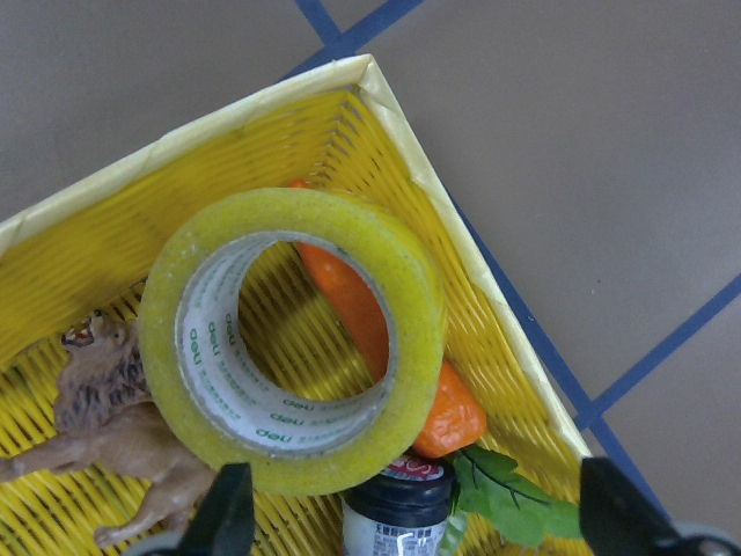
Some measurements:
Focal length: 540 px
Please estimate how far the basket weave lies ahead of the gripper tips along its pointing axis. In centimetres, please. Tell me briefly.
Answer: About 6.9 cm, forward only.
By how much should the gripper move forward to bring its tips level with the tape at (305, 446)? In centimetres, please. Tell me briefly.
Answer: Roughly 3.2 cm.
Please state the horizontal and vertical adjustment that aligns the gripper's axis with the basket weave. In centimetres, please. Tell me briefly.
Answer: 3.0 cm to the left and 11.3 cm up.
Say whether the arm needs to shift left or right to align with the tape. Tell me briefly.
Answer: Left, as far as I can tell.
